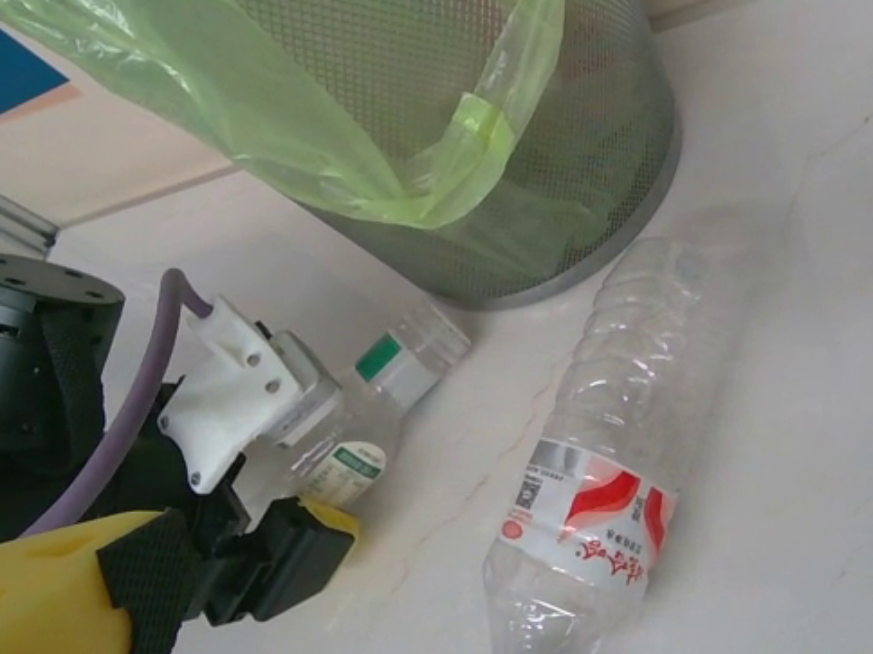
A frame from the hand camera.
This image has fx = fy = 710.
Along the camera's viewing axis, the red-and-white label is 0.279 m out.
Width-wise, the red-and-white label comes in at 0.063 m.
